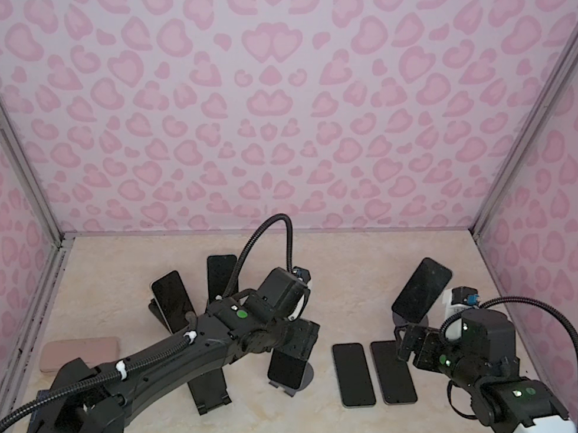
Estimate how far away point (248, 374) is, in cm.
95.4
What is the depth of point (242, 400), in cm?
92.0
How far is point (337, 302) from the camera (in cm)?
108.5
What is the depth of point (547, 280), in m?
1.02
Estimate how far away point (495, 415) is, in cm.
55.4
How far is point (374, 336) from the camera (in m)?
1.03
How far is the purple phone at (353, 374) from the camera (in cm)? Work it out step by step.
Endpoints: (346, 343), (360, 406)
Real span ≈ 14.0 cm
Span in the image = √((360 − 346)² + (406 − 343)²) = 65 px
Focal length ≈ 440 px
Distance = focal length × real span ÷ span in the image = 440 × 14.0 ÷ 65 = 94.8 cm
